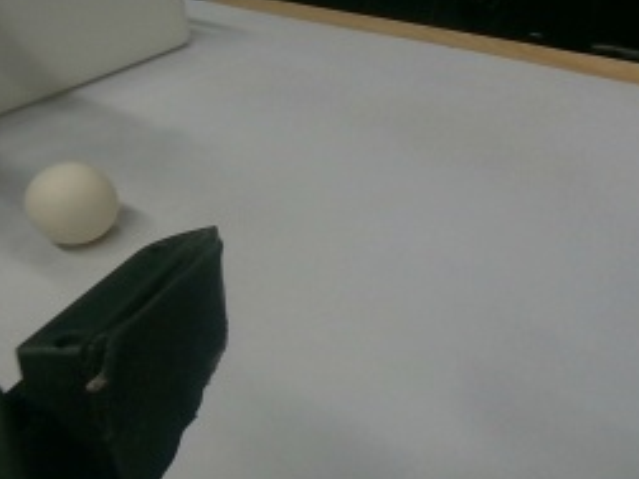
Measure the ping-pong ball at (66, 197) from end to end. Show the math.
Real span: about 3.8 cm
Endpoints: (42, 173), (103, 234)
Span in the image = sqrt((103 - 42)^2 + (234 - 173)^2) = 86 px
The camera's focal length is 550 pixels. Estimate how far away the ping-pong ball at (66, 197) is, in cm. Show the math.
Distance from the camera = focal length * real span / span in the image = 550 * 3.8 / 86 = 24.3 cm
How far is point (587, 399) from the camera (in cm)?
19.7
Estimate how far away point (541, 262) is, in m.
0.256
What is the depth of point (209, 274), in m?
0.084
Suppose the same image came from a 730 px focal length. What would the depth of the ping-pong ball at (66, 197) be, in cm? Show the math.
Distance from the camera = focal length * real span / span in the image = 730 * 3.8 / 86 = 32.3 cm
